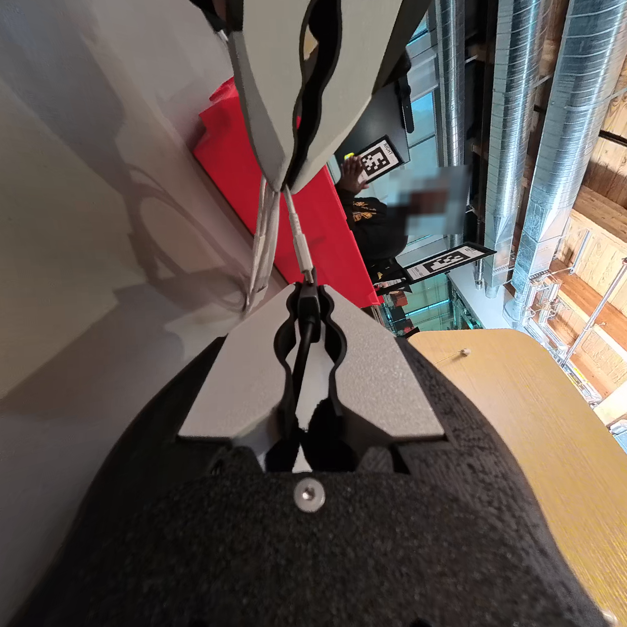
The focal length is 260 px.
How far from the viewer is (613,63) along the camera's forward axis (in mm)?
1990

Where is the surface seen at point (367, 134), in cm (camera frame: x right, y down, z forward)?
(70.3, -233.9, 344.2)

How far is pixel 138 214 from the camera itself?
0.496 ft

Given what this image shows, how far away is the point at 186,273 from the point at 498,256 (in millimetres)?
5419

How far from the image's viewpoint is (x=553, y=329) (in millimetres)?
4261

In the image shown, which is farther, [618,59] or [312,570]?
[618,59]

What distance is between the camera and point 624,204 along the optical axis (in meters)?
2.790

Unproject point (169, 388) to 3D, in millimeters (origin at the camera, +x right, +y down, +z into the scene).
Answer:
(-41, 22, 75)

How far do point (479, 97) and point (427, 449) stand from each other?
5.840 metres

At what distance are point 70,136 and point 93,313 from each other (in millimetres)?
91

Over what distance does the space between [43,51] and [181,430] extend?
7.87 inches

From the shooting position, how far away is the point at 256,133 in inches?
4.43

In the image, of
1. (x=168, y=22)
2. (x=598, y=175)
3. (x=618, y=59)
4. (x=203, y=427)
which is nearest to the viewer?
(x=203, y=427)

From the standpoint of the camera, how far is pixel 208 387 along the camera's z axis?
0.249 ft

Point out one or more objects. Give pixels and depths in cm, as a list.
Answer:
- plug (302,251): 12.6 cm

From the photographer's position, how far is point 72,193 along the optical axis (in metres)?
0.118

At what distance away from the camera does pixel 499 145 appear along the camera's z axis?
10.542 feet

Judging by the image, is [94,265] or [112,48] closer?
[94,265]
